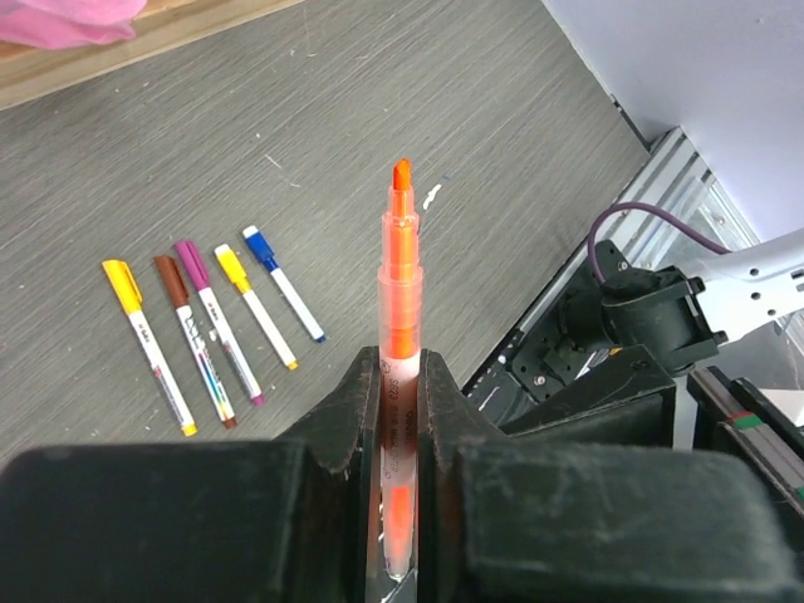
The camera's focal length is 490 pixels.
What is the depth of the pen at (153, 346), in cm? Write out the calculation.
Real size ≈ 13.9 cm
Edges: (112, 260), (195, 432)
Size in the image = √((195 − 112)² + (432 − 260)²) = 191 px
Depth = focal length × real size ÷ size in the image = 490 × 13.9 ÷ 191 = 35.7 cm
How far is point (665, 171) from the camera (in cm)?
61.5
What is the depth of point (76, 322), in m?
0.349
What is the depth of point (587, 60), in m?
0.622
